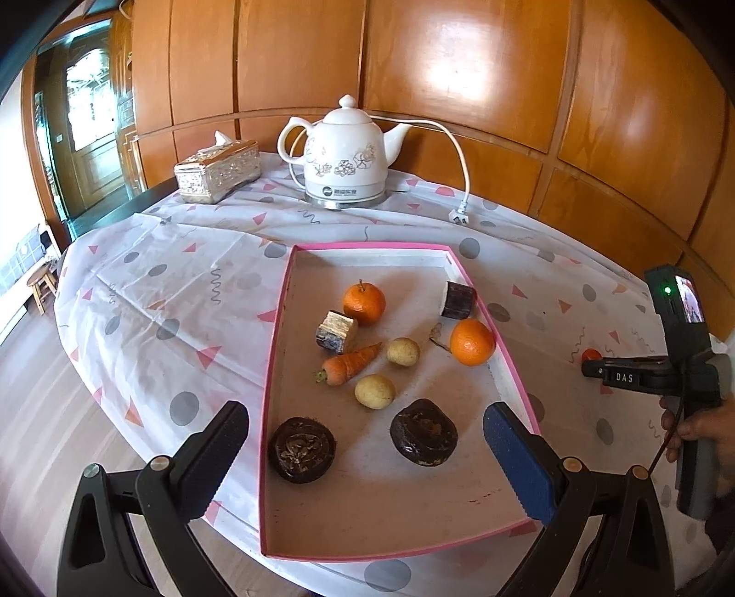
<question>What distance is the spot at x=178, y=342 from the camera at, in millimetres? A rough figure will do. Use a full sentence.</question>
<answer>The spot at x=178, y=342 is at a depth of 238 mm.</answer>
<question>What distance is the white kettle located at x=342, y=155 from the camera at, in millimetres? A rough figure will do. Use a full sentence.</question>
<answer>The white kettle located at x=342, y=155 is at a depth of 390 mm.</answer>
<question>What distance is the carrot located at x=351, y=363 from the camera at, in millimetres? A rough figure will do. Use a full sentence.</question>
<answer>The carrot located at x=351, y=363 is at a depth of 214 mm.</answer>
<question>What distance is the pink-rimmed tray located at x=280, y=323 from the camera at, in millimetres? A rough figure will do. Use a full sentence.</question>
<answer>The pink-rimmed tray located at x=280, y=323 is at a depth of 237 mm.</answer>
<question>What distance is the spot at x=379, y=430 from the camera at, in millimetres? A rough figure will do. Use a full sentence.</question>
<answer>The spot at x=379, y=430 is at a depth of 196 mm.</answer>
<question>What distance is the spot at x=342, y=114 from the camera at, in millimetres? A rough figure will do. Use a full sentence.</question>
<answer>The spot at x=342, y=114 is at a depth of 375 mm.</answer>
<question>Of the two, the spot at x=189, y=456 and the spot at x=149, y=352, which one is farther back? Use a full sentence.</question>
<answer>Of the two, the spot at x=189, y=456 and the spot at x=149, y=352, the farther is the spot at x=149, y=352.</answer>
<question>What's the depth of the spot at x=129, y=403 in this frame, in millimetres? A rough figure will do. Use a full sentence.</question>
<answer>The depth of the spot at x=129, y=403 is 199 mm.</answer>
